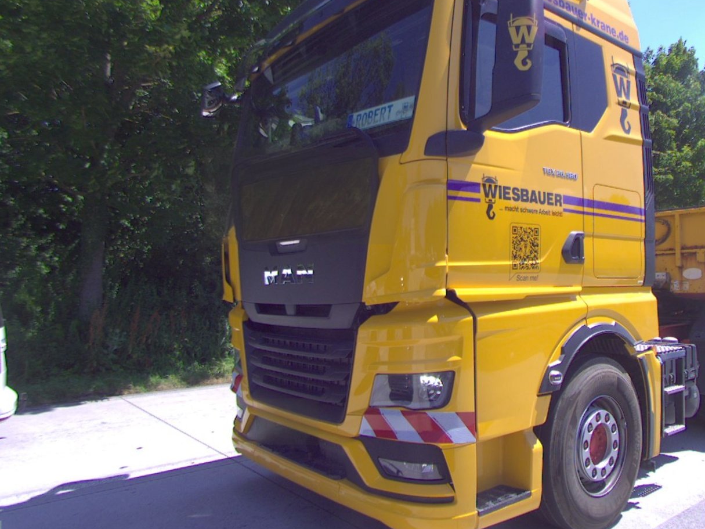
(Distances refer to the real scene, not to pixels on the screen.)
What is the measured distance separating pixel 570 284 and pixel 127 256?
11.4m

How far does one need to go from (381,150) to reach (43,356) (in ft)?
30.8

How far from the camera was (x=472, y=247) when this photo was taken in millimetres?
2850

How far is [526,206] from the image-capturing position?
3.02 m

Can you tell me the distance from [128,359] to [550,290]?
9.11 meters

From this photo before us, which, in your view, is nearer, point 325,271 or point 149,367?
point 325,271

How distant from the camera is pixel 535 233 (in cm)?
307

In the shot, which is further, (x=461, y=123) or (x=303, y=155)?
(x=303, y=155)

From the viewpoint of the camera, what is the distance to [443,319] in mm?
2724

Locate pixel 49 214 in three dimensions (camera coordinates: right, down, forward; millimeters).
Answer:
(-6692, -1059, 13605)

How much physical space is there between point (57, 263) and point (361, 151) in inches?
444

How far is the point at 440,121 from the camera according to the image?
2774 mm

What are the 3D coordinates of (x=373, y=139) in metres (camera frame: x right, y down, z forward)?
(0.12, -0.61, 2.96)

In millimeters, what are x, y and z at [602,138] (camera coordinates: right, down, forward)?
(1574, -763, 3500)

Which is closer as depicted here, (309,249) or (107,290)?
(309,249)

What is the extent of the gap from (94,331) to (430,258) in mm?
9003

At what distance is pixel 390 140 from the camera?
287cm

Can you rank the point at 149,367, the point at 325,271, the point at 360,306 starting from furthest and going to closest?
the point at 149,367, the point at 325,271, the point at 360,306

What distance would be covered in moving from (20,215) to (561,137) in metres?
11.7

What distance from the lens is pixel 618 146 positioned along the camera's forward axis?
3.59 m

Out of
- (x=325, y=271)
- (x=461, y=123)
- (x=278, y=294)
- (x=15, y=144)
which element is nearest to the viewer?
(x=461, y=123)

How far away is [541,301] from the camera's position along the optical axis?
3114 mm

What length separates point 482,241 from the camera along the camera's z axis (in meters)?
2.87
